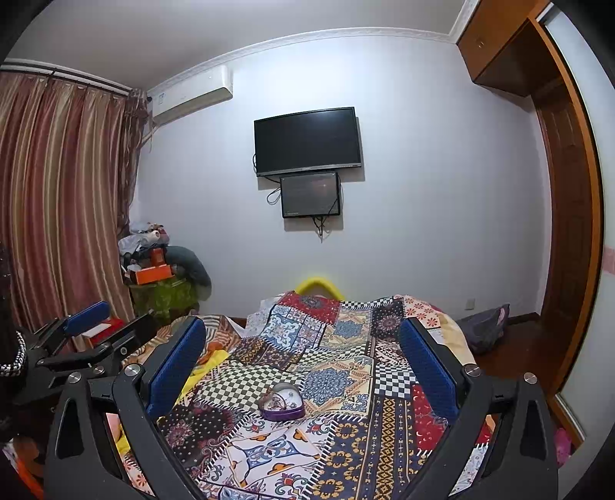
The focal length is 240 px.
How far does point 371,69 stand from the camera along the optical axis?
1331mm

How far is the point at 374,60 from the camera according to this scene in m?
1.303

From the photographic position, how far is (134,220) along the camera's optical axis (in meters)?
1.915

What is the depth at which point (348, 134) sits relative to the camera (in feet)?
4.643

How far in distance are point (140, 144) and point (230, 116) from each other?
107.6cm

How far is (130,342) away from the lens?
11.9 centimetres

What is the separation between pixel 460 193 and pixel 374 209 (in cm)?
67.3

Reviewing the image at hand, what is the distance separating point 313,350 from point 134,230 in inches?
78.32

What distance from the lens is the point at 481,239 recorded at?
137.5cm

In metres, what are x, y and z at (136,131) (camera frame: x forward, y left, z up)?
(1.708, 1.613, 1.218)

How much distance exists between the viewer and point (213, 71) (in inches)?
57.04

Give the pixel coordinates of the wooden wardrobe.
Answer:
(569, 239)

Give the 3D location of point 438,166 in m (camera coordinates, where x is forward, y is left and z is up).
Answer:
(1.370, -0.971, 0.613)

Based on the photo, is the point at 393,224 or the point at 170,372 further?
the point at 393,224

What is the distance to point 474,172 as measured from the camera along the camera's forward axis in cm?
130.5

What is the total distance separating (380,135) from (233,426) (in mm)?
1719

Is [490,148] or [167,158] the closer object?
[490,148]

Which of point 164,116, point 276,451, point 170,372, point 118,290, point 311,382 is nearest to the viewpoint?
point 170,372
